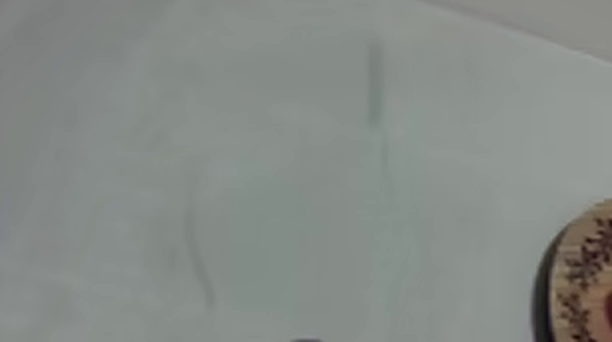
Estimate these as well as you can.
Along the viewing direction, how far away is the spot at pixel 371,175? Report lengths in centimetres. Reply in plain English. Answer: From the lens, the spot at pixel 371,175 is about 45.9 centimetres away.
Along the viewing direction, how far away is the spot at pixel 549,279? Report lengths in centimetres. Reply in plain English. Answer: From the lens, the spot at pixel 549,279 is about 41.6 centimetres away.
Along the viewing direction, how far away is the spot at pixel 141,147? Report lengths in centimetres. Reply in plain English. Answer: From the lens, the spot at pixel 141,147 is about 42.9 centimetres away.
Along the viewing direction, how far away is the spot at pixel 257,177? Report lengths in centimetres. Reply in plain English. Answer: From the lens, the spot at pixel 257,177 is about 43.2 centimetres away.
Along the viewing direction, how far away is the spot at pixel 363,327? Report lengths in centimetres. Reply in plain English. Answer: From the lens, the spot at pixel 363,327 is about 37.1 centimetres away.
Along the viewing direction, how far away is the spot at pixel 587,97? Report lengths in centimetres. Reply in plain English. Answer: From the lens, the spot at pixel 587,97 is about 60.5 centimetres away.
